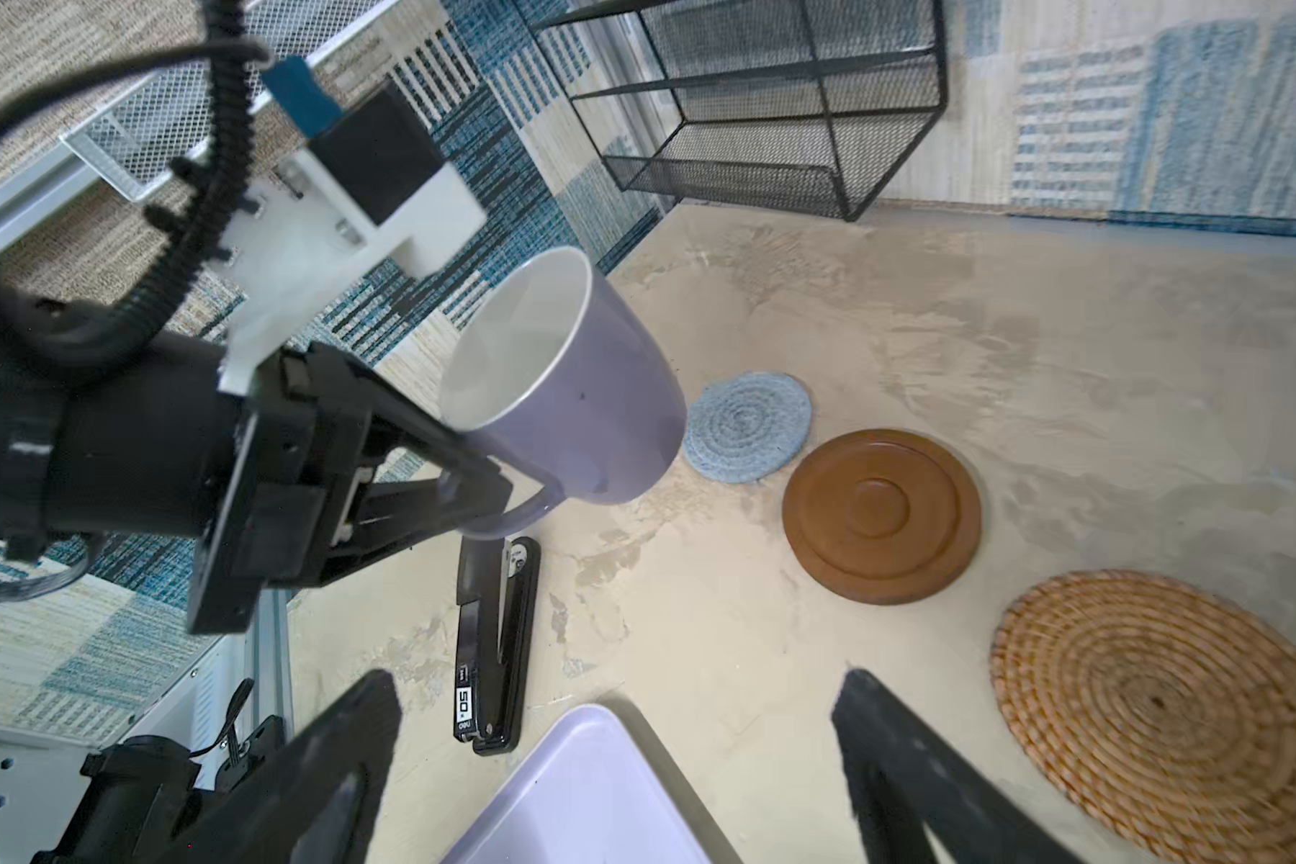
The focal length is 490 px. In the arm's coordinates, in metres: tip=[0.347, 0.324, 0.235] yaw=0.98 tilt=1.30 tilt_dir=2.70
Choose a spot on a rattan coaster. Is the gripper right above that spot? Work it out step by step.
Rattan coaster: at (1155, 694)
Spot straight below the gripper: (826, 847)
Gap right in the picture ≈ 0.150 m
Gap up in the picture ≈ 0.039 m
Picture right, in the arm's axes = (cos(yaw), sin(yaw)) = (cos(0.98), sin(0.98)) = (0.557, 0.830)
Picture up, in the arm's axes = (-sin(yaw), cos(yaw)) = (-0.830, 0.557)
Move = gap right * picture right + gap up * picture up = 0.150 * (0.557, 0.830) + 0.039 * (-0.830, 0.557) = (0.051, 0.146) m
Goal = tip + move = (0.347, 0.324) + (0.051, 0.146) = (0.398, 0.470) m
Distance to move = sqrt(0.051^2 + 0.146^2) = 0.155 m
Lined up (within 0.02 m)? 0.155 >= 0.02, so no
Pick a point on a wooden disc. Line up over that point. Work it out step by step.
Wooden disc: at (881, 496)
Spot straight below the gripper: (826, 847)
Gap right in the picture ≈ 0.084 m
Gap up in the picture ≈ 0.156 m
Picture right, in the arm's axes = (cos(yaw), sin(yaw)) = (cos(0.98), sin(0.98)) = (0.557, 0.830)
Picture up, in the arm's axes = (-sin(yaw), cos(yaw)) = (-0.830, 0.557)
Move = gap right * picture right + gap up * picture up = 0.084 * (0.557, 0.830) + 0.156 * (-0.830, 0.557) = (-0.083, 0.157) m
Goal = tip + move = (0.347, 0.324) + (-0.083, 0.157) = (0.264, 0.481) m
Distance to move = sqrt((-0.083)^2 + 0.157^2) = 0.178 m
Lined up to begin with (within 0.02 m)? 0.178 >= 0.02, so no
